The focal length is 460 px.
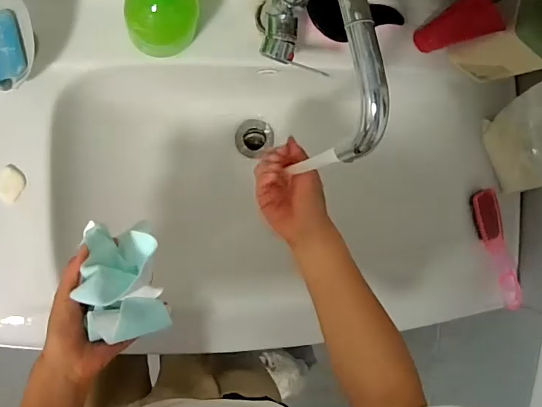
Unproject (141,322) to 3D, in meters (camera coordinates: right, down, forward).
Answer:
(-0.126, 0.121, 0.433)

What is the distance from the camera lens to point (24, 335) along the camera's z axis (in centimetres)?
51.7

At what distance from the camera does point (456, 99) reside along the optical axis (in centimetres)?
61.2

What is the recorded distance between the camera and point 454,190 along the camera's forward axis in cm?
63.4

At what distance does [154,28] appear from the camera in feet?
1.46

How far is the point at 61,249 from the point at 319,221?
1.038ft

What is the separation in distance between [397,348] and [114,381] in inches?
17.16

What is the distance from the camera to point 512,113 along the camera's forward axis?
595mm

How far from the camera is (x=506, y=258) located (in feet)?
2.06

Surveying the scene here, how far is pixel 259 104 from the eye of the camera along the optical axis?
70.7 centimetres

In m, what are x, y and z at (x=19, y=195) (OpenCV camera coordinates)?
(-0.306, -0.003, 0.499)

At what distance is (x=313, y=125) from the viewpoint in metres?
0.74

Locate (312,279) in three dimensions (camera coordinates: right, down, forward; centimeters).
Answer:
(4.5, 8.3, 49.2)

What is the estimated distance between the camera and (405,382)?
41.3 centimetres
